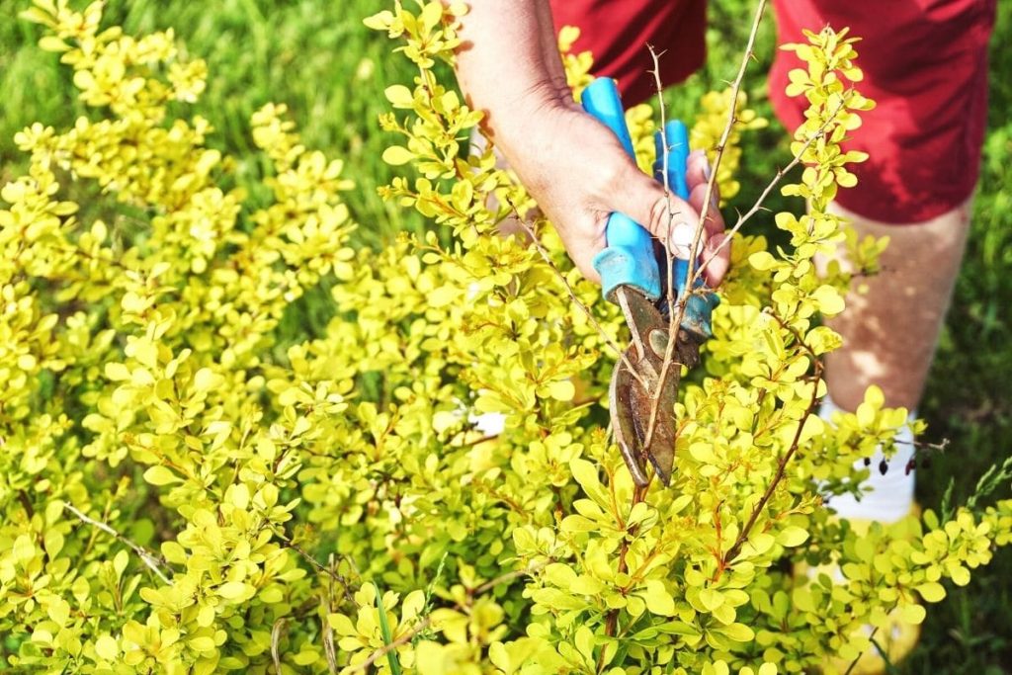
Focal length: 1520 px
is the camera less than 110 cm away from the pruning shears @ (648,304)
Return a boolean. true
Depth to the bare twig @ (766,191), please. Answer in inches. 27.1 in
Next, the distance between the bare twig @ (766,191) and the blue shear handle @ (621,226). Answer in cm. 10.1 cm
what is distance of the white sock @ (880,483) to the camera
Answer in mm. 1040 mm
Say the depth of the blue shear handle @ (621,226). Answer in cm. 76.9 cm
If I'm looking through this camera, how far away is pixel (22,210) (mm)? 839 mm
